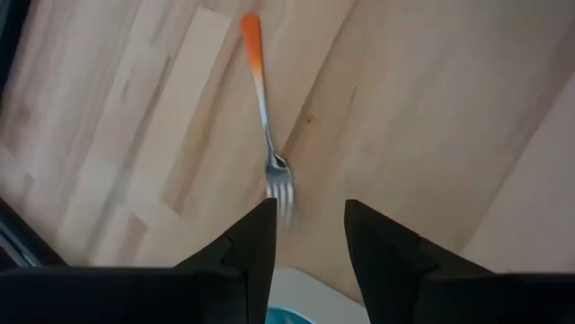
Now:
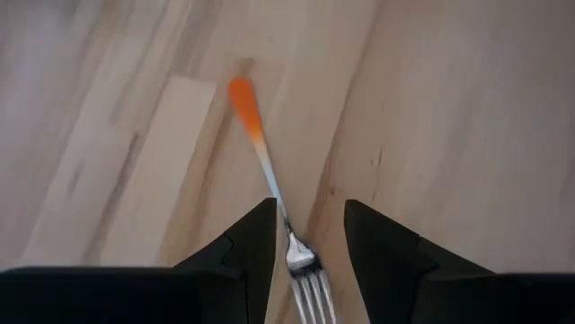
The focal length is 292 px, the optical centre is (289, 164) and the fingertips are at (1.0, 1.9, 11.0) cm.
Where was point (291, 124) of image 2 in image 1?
[285, 59]
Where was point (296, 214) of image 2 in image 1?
[277, 133]
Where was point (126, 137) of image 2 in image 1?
[162, 57]
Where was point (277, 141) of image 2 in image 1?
[271, 73]
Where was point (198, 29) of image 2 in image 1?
out of view
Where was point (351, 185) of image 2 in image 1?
[326, 116]
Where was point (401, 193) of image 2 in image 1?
[366, 122]
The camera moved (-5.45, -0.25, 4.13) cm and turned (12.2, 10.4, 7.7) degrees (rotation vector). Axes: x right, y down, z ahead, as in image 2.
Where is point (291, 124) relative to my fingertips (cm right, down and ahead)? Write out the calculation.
In image 1: (285, 59)
Lens distortion: small
Corrected for the turn = (285, 59) rotated by (-12.2, -10.4, -7.7) degrees = (223, 129)
Parallax in x = 223 - 291 = -68 px
Pixels from centre = 223 - 289 = -66 px
Depth = (focal length * move right - pixels from centre * move ahead) / parallax = (292 * (-5.45) - (-66) * 4.13) / (-68) = (-1591.4 - (-272.58)) / (-68) = -1318.82 / (-68) = 19.4 cm
Right of the camera = (x - centre x) * depth / focal length = (291 - 289) * 19.4 / 292 = 0.1 cm
Down from the camera = (y - centre y) * depth / focal length = (124 - 164) * 19.4 / 292 = -2.7 cm
Offset = (right, down, depth) - fingertips = (0.1, -2.7, 19.4) - (1.0, 1.9, 11.0) = (-0.9, -4.6, 8.4) cm
If I closed now, would that point be between the fingertips? no
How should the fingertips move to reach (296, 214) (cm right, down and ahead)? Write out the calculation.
In image 1: (277, 133)
Lens distortion: small
Corrected for the turn = (277, 133) rotated by (-12.2, -10.4, -7.7) degrees = (223, 201)
Parallax in x = 223 - 296 = -73 px
Pixels from centre = 223 - 289 = -66 px
Depth = (focal length * move right - pixels from centre * move ahead) / parallax = (292 * (-5.45) - (-66) * 4.13) / (-73) = (-1591.4 - (-272.58)) / (-73) = -1318.82 / (-73) = 18.1 cm
Right of the camera = (x - centre x) * depth / focal length = (296 - 289) * 18.1 / 292 = 0.4 cm
Down from the camera = (y - centre y) * depth / focal length = (214 - 164) * 18.1 / 292 = 3.1 cm
Offset = (right, down, depth) - fingertips = (0.4, 3.1, 18.1) - (1.0, 1.9, 11.0) = (-0.6, 1.2, 7.1) cm
If I closed now, would that point be between the fingertips? no
